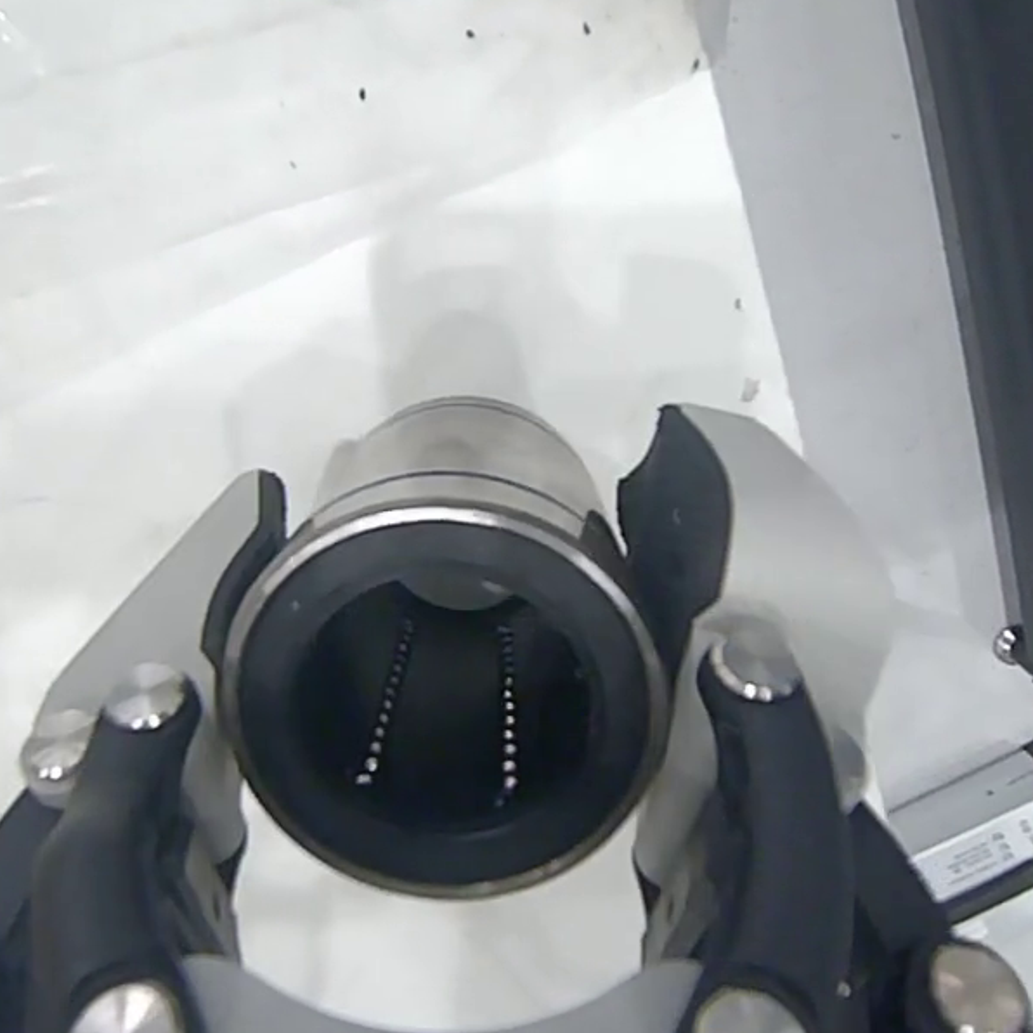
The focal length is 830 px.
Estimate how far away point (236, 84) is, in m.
0.141
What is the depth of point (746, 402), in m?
0.149
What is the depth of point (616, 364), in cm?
14.9
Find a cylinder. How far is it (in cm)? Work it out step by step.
Position in the image: (467, 555)
Edge pixels: (234, 742), (627, 582)
Span in pixels = sqrt((627 - 234)^2 + (742 - 582)^2) = 424 px
Physical span: about 4.9 cm
Depth = focal length * physical span / span in pixels = 830 * 4.9 / 424 = 9.6 cm
